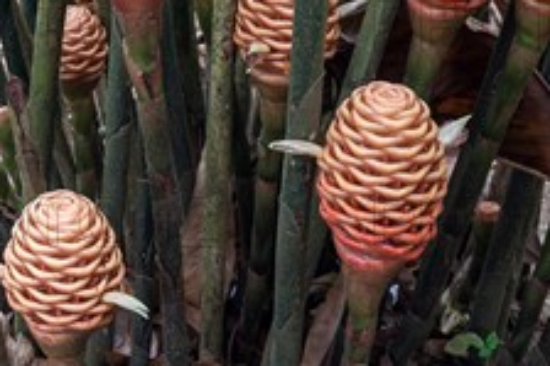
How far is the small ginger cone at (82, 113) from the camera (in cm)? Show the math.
Endpoints: (89, 8), (77, 190)
Real size ~ 20.4 cm
Size in the image = sqrt((89 - 77)**2 + (190 - 8)**2) = 182 px
Focal length ~ 1030 px
Distance from the camera = focal length * real size / size in the image = 1030 * 20.4 / 182 = 115.5 cm
